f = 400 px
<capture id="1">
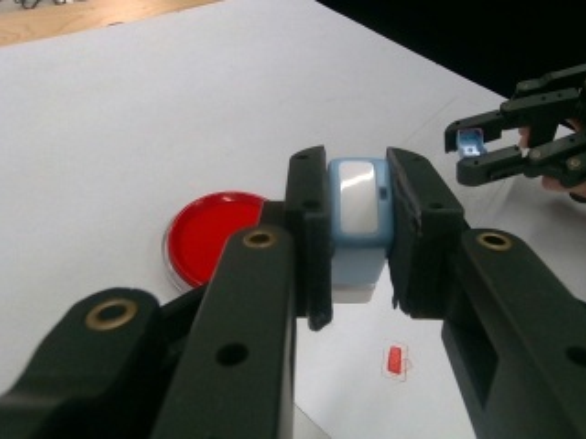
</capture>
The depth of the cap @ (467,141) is 26 cm.
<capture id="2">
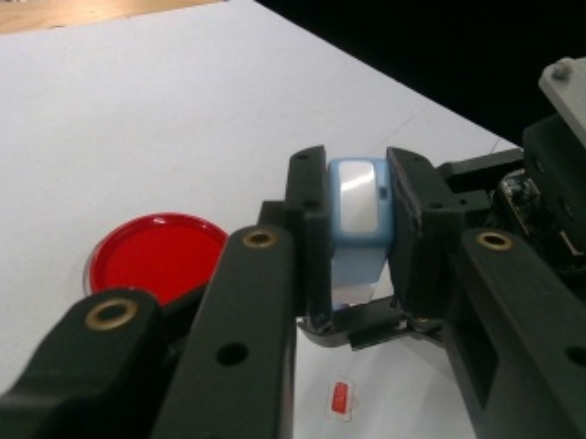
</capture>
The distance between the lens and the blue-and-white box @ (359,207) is 10 cm.
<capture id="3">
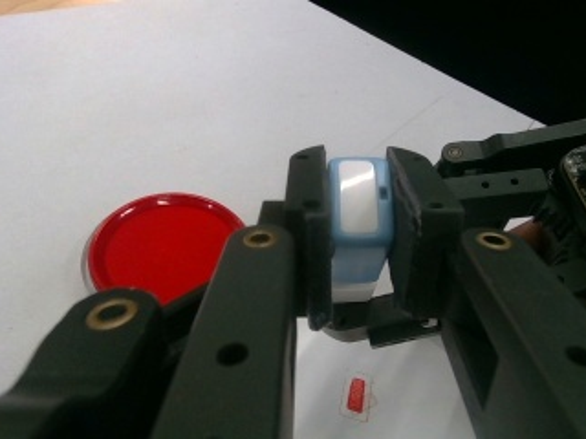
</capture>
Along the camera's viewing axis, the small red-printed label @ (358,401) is 18 cm out.
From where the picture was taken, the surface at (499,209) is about 14 cm away.
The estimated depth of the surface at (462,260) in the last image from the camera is 7 cm.
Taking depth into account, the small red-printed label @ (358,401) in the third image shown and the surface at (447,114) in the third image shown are 31 cm apart.
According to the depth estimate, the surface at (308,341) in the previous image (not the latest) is 22 cm from the camera.
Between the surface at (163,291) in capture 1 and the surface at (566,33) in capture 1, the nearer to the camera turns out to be the surface at (163,291) in capture 1.
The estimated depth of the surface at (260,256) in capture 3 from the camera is 7 cm.
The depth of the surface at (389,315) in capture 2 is 15 cm.
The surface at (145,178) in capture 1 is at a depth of 27 cm.
